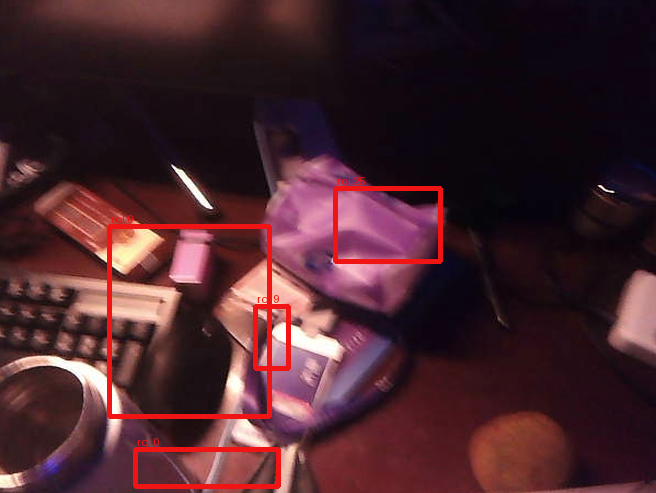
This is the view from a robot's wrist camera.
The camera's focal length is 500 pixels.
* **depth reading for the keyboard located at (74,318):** 0.425 meters
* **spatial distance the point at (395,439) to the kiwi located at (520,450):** 0.098 meters
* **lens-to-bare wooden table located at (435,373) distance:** 0.430 meters
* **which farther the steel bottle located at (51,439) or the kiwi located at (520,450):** The kiwi
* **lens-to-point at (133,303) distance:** 0.435 meters
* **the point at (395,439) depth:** 0.399 meters
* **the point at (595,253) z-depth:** 0.500 meters
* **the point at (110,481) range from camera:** 0.236 meters
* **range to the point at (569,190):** 0.546 meters
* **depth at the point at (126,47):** 0.424 meters
